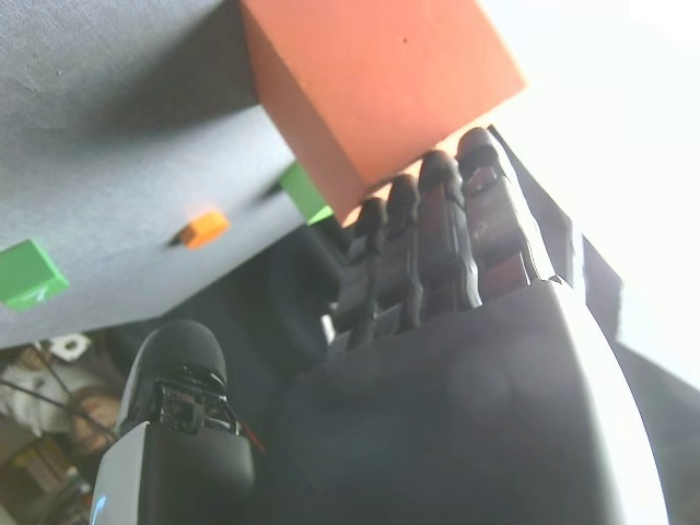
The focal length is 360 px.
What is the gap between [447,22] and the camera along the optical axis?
0.171 m

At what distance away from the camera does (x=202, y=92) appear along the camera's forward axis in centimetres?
20.3

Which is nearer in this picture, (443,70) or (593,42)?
(443,70)

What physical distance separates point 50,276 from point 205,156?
12.6cm

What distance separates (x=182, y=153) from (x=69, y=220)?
3.28 inches

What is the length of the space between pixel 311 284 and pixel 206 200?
538 millimetres

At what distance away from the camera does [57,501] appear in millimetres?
1644

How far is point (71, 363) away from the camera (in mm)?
1090

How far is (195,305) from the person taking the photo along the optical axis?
2.628 ft

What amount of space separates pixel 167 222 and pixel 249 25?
22.1 centimetres

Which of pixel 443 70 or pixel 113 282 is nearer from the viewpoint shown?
pixel 443 70

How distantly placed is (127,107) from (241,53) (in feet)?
0.214

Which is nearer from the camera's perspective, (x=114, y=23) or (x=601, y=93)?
(x=114, y=23)

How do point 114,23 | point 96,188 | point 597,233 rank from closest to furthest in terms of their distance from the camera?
1. point 114,23
2. point 96,188
3. point 597,233

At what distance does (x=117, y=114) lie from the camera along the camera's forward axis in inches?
6.99

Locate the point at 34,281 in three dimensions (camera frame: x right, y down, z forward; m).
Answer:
(-0.209, 0.001, 0.217)

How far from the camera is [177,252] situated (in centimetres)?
43.3

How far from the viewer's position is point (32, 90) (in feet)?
0.453

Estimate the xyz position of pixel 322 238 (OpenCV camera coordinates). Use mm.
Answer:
(-130, -101, 893)

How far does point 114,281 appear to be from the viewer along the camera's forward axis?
0.385 metres

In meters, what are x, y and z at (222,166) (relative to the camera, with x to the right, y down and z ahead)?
(-0.127, -0.094, 0.302)

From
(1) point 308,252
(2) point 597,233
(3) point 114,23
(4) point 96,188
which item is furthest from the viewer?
(1) point 308,252

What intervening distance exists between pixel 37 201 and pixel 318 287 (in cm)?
68.8
